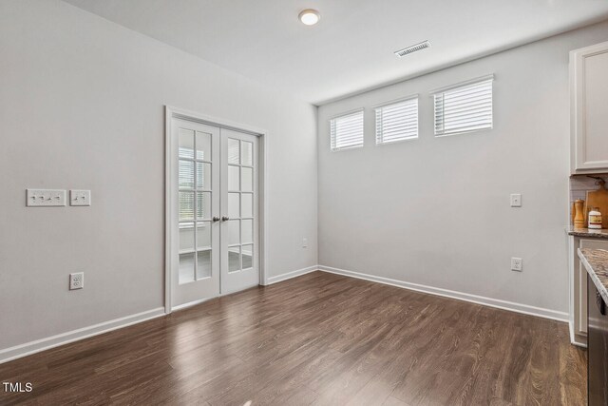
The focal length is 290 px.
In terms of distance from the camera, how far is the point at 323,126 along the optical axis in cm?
467

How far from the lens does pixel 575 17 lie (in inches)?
97.2

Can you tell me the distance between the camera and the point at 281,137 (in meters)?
4.13

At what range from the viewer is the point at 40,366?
2.00 meters

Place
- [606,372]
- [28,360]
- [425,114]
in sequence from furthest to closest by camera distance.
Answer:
1. [425,114]
2. [28,360]
3. [606,372]

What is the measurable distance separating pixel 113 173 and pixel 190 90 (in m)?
1.18

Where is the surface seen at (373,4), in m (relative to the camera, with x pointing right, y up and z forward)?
(0.56, 1.59, 2.31)

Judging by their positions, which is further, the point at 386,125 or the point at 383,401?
the point at 386,125

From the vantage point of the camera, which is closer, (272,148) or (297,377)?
(297,377)

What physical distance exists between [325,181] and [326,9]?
2.58 meters

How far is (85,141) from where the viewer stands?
2.43m

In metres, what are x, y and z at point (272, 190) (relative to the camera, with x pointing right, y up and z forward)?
(-0.44, 0.17, 4.00)

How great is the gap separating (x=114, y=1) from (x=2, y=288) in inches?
91.1

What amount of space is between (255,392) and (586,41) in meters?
3.92

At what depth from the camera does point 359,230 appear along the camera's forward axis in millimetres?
4211

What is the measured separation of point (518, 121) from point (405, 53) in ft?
4.39

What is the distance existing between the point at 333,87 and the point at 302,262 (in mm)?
2603

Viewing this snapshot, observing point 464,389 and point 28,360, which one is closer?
point 464,389

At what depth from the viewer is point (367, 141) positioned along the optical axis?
13.5 feet

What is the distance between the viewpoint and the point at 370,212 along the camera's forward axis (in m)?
4.09

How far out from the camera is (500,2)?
2.28m

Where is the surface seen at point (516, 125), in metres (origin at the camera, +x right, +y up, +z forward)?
(2.15, 0.78, 2.93)

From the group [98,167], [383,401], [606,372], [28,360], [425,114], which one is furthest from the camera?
[425,114]
